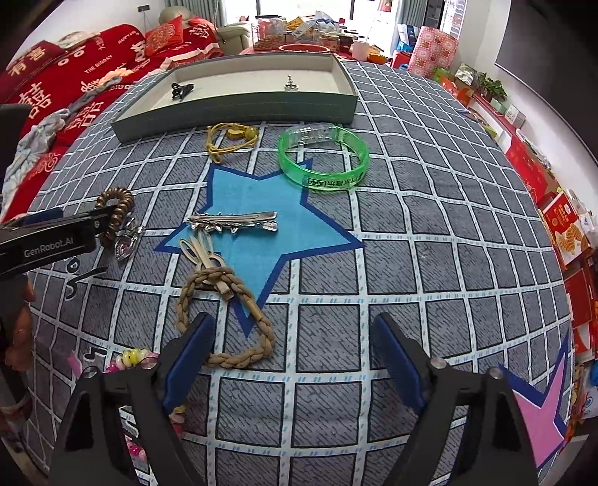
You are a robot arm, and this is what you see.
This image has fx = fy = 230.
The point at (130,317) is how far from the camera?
The distance from the camera to the point at (130,317) is 11.7 centimeters.

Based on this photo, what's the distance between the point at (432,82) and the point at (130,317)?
A string stretched from the point at (432,82) to the point at (130,317) would measure 65.9 centimeters.

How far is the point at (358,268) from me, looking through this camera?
The z-distance from the camera to the point at (358,268) is 13.4 centimeters.

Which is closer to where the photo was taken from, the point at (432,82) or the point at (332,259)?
Between the point at (432,82) and the point at (332,259), the one closer to the camera is the point at (332,259).

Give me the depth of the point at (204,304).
The point at (204,304) has a depth from the camera of 12.3 centimeters.

